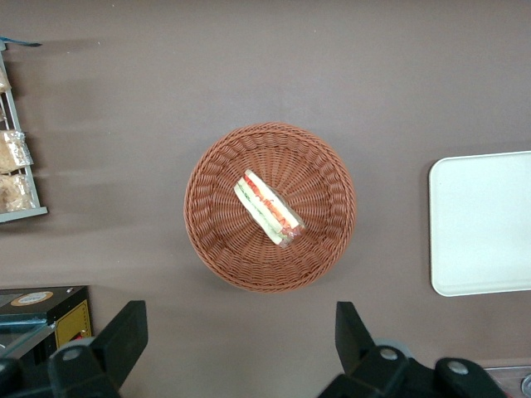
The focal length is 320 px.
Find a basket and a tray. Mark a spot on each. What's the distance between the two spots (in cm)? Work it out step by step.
Basket: at (207, 240), depth ≈ 57.6 cm
Tray: at (482, 224), depth ≈ 60.4 cm
Gap in the image plane ≈ 51.5 cm
Depth gap = 60.4 - 57.6 = 2.8 cm
Straight-line distance = √(gap in the image plane² + depth gap²) = √(51.5² + 2.8²) = 51.6 cm
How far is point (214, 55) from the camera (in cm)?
57.2
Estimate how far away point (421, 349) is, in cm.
63.6
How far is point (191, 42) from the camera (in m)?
0.569
